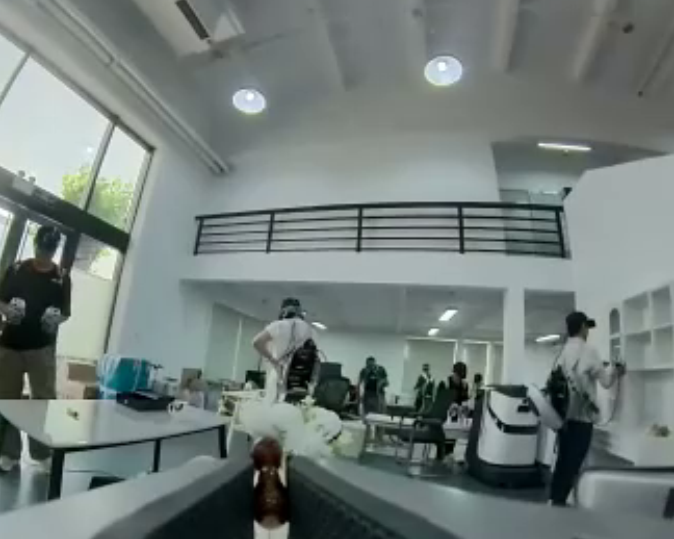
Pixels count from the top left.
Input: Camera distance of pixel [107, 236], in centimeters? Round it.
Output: The z-distance from the camera to pixel [107, 236] is 387cm.
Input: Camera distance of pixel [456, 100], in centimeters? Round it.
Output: The z-distance from the camera to pixel [456, 100] is 531cm.
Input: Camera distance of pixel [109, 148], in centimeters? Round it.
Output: The z-distance from the camera to pixel [109, 148] is 396cm.
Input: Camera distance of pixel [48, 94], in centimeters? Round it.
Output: The z-distance from the camera to pixel [48, 94] is 287cm.
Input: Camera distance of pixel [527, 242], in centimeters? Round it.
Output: The z-distance from the camera to pixel [527, 242] is 448cm.
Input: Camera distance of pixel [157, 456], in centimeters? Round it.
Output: The z-distance from the camera to pixel [157, 456] is 169cm.
